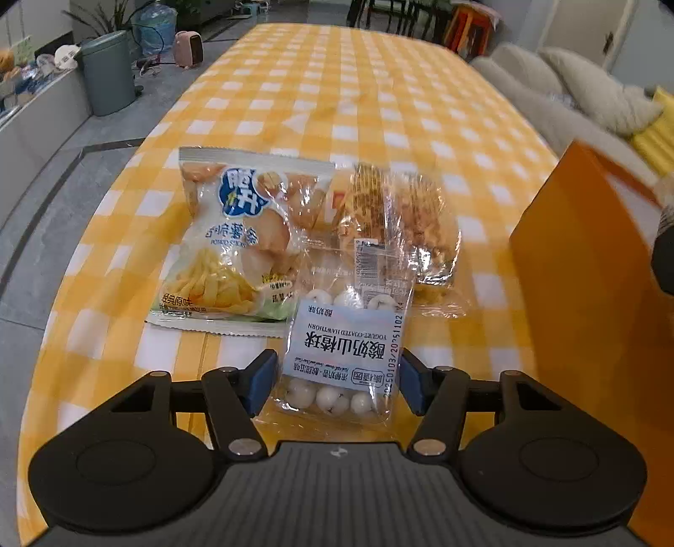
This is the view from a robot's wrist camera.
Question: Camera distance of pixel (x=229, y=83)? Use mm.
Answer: 360

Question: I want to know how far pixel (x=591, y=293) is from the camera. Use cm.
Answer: 14.1

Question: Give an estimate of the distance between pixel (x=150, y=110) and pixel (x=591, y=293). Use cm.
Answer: 152.5

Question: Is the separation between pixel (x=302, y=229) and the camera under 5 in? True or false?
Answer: false

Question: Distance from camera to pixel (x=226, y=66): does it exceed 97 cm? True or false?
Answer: false

